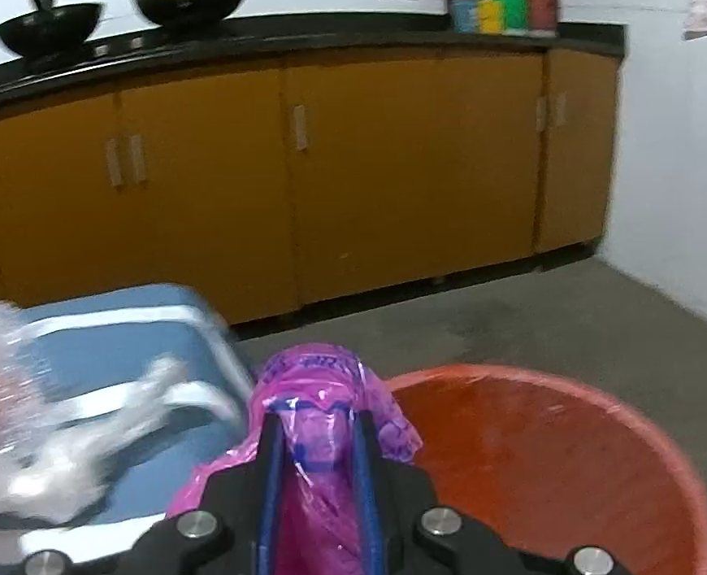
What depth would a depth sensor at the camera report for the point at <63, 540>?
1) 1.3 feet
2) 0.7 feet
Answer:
2)
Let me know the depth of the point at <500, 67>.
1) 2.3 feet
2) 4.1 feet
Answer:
2)
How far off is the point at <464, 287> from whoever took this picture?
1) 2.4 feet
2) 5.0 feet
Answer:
2)
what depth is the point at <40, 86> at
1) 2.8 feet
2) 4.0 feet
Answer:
1)
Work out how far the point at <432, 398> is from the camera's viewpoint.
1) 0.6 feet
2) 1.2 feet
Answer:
2)
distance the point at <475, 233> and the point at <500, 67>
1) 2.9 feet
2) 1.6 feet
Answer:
2)
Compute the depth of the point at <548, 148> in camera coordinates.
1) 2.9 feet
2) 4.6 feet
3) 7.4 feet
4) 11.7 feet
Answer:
2)
